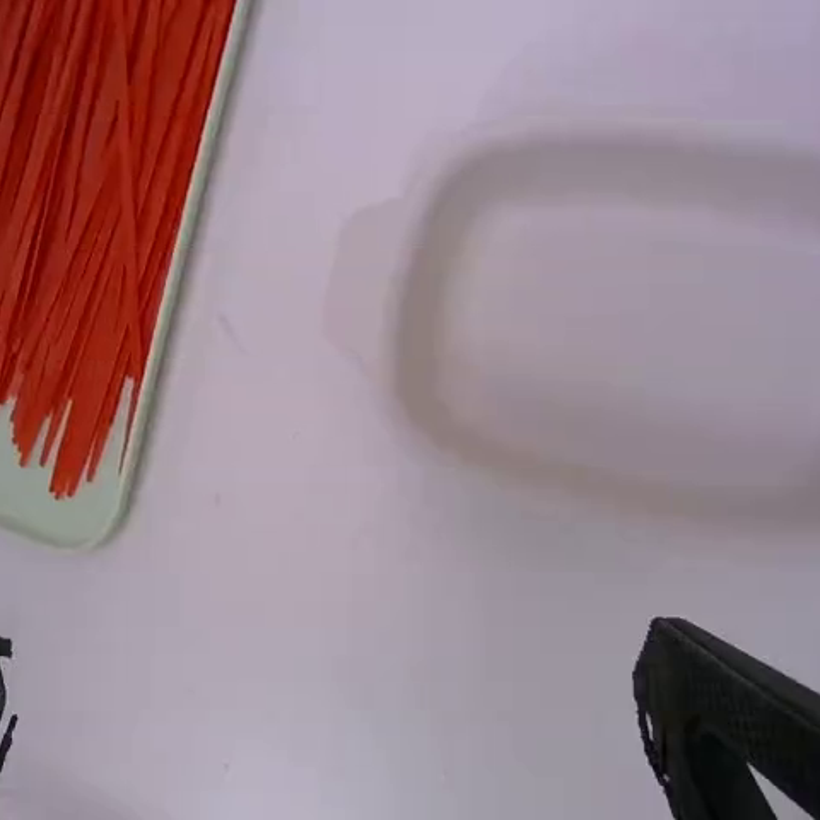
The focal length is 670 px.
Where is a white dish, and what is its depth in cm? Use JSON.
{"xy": [627, 323], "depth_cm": 27.1}
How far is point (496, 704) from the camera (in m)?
0.284
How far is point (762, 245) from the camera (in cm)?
25.7
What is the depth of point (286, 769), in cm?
31.0
